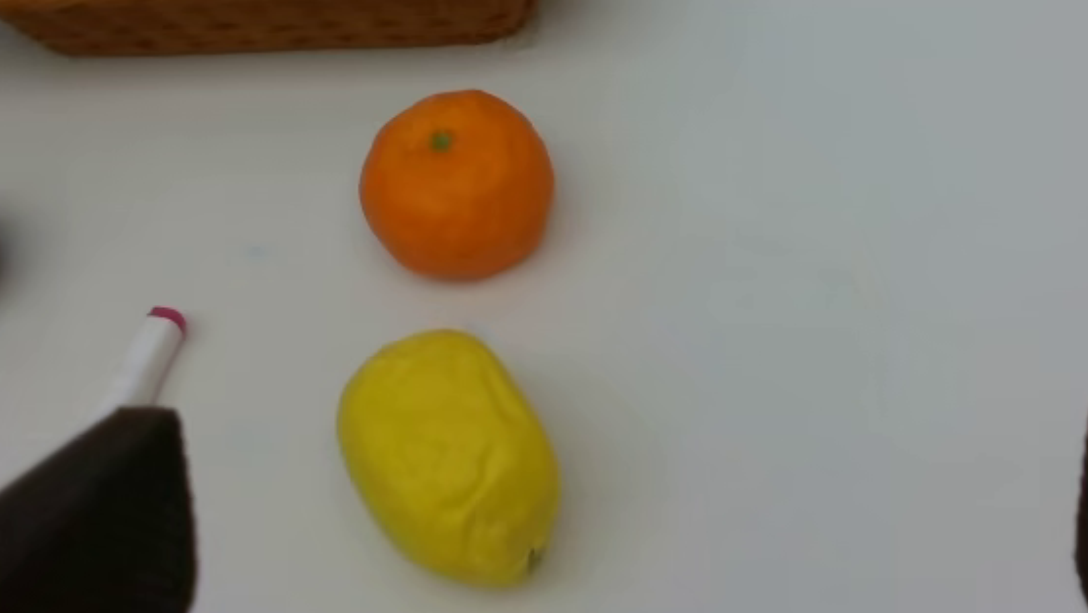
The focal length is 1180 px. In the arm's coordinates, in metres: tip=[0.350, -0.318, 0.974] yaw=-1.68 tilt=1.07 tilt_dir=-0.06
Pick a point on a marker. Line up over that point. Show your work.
Marker: at (137, 386)
Spot straight below the gripper: below the picture
Gap right in the picture ≈ -0.188 m
Gap up in the picture ≈ 0.152 m
Picture right, in the arm's axes = (cos(yaw), sin(yaw)) = (cos(-1.68), sin(-1.68)) = (-0.109, -0.994)
Picture up, in the arm's axes = (-sin(yaw), cos(yaw)) = (0.994, -0.109)
Move = gap right × picture right + gap up × picture up = -0.188 × (-0.109, -0.994) + 0.152 × (0.994, -0.109) = (0.172, 0.170) m
New position = tip + move = (0.350, -0.318) + (0.172, 0.170) = (0.522, -0.148) m
Length of the move = √(0.172² + 0.170²) = 0.242 m
Already lined up (within 0.02 m)? 0.242 ≥ 0.02, so no
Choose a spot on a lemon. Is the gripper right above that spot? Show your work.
Lemon: at (451, 461)
Spot straight below the gripper: below the picture
Gap right in the picture ≈ -0.063 m
Gap up in the picture ≈ 0.098 m
Picture right, in the arm's axes = (cos(yaw), sin(yaw)) = (cos(-1.68), sin(-1.68)) = (-0.109, -0.994)
Picture up, in the arm's axes = (-sin(yaw), cos(yaw)) = (0.994, -0.109)
Move = gap right × picture right + gap up × picture up = -0.063 × (-0.109, -0.994) + 0.098 × (0.994, -0.109) = (0.104, 0.052) m
New position = tip + move = (0.350, -0.318) + (0.104, 0.052) = (0.454, -0.266) m
Length of the move = √(0.104² + 0.052²) = 0.116 m
Lined up (within 0.02 m)? 0.116 ≥ 0.02, so no
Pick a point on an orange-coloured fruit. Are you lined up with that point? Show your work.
Orange-coloured fruit: at (458, 171)
Spot straight below the gripper: below the picture
Gap right in the picture ≈ -0.069 m
Gap up in the picture ≈ 0.209 m
Picture right, in the arm's axes = (cos(yaw), sin(yaw)) = (cos(-1.68), sin(-1.68)) = (-0.109, -0.994)
Picture up, in the arm's axes = (-sin(yaw), cos(yaw)) = (0.994, -0.109)
Move = gap right × picture right + gap up × picture up = -0.069 × (-0.109, -0.994) + 0.209 × (0.994, -0.109) = (0.215, 0.046) m
New position = tip + move = (0.350, -0.318) + (0.215, 0.046) = (0.565, -0.272) m
Length of the move = √(0.215² + 0.046²) = 0.220 m
Lined up (within 0.02 m)? 0.220 ≥ 0.02, so no
